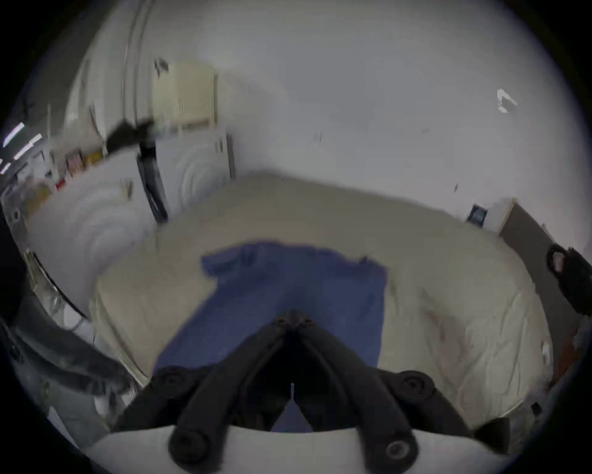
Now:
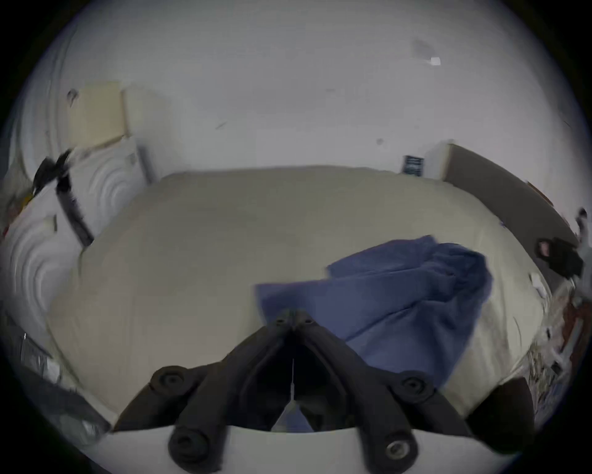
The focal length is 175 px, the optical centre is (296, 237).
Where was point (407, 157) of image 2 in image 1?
[474, 207]
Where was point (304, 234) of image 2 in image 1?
[403, 274]
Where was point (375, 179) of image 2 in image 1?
[447, 225]
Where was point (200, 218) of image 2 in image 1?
[309, 234]
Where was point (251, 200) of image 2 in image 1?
[353, 227]
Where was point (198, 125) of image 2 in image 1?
[293, 131]
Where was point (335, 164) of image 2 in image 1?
[413, 201]
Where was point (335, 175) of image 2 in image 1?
[415, 214]
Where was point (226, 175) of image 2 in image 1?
[317, 189]
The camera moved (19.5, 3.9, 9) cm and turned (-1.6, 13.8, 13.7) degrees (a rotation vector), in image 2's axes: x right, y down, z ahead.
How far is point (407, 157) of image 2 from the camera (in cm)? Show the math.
In image 1: (474, 207)
Lens distortion: too large to triangulate
Depth by eye ≈ 98.4 cm
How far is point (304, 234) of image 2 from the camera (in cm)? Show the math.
In image 1: (403, 274)
Lens distortion: too large to triangulate
Depth by eye ≈ 42.7 cm
